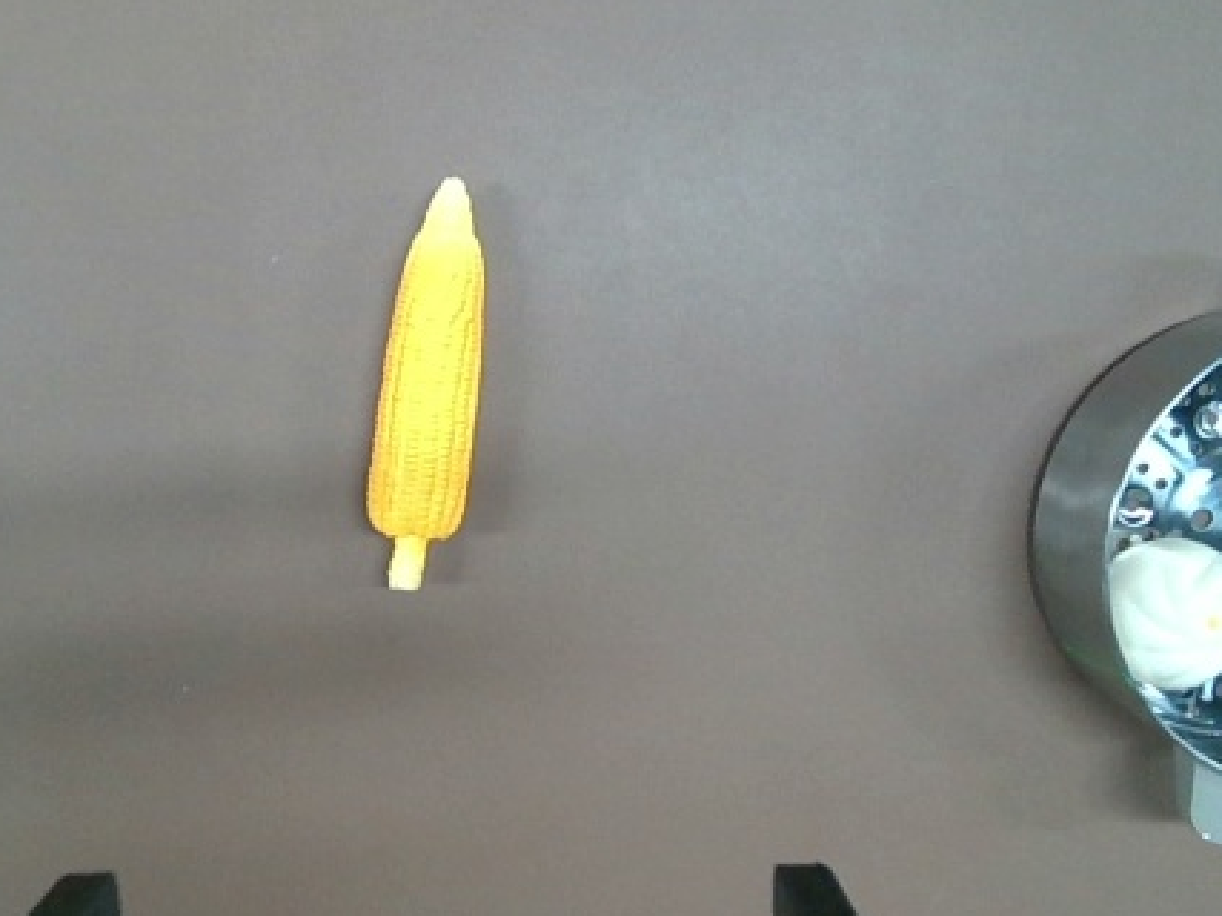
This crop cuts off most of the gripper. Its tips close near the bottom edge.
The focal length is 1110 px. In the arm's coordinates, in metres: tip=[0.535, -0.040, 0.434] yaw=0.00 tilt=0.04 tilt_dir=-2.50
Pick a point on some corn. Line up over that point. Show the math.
Corn: at (424, 402)
Where the gripper would land: (519, 479)
Gap right in the picture: about -0.045 m
Gap up in the picture: about 0.045 m
Picture right, in the arm's axes = (cos(yaw), sin(yaw)) = (cos(0.00), sin(0.00)) = (1.000, 0.000)
Picture up, in the arm's axes = (-sin(yaw), cos(yaw)) = (0.000, 1.000)
Move = gap right * picture right + gap up * picture up = -0.045 * (1.000, 0.000) + 0.045 * (0.000, 1.000) = (-0.045, 0.045) m
New position = tip + move = (0.535, -0.040) + (-0.045, 0.045) = (0.490, 0.005) m
Length of the move = sqrt((-0.045)^2 + 0.045^2) = 0.064 m
Already lined up (within 0.02 m)? 0.064 >= 0.02, so no
